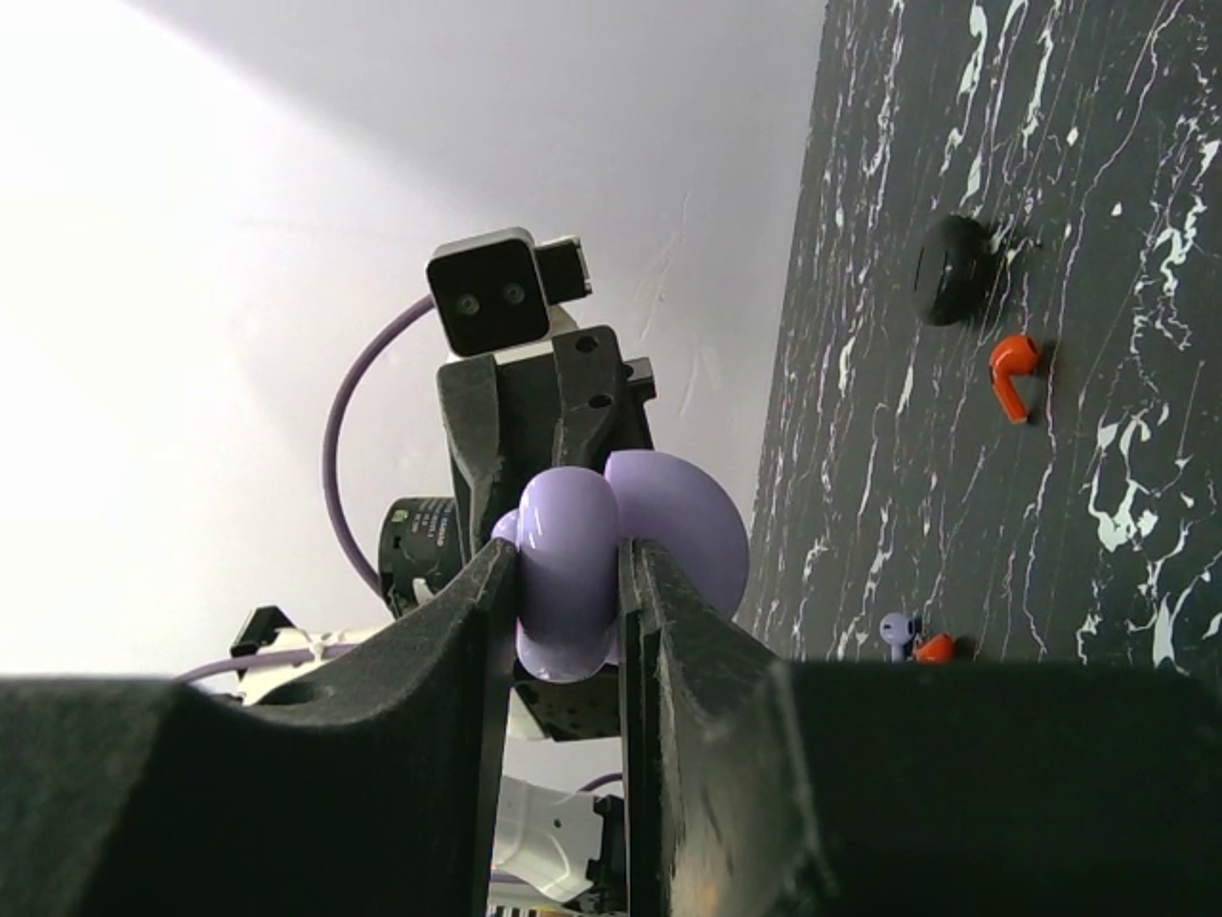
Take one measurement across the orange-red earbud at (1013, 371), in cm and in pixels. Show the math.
Real size ≈ 3.2 cm
Edges: (1013, 337), (1013, 423)
Apparent size = 423 - 337 = 86 px
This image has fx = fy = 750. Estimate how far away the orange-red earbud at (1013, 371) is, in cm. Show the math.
Depth = focal length × real size / apparent size = 750 × 3.2 / 86 = 27.9 cm
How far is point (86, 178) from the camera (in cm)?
77.5
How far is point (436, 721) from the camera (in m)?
0.069
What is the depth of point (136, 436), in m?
0.817
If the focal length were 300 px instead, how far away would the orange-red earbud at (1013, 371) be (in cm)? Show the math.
Depth = focal length × real size / apparent size = 300 × 3.2 / 86 = 11.2 cm
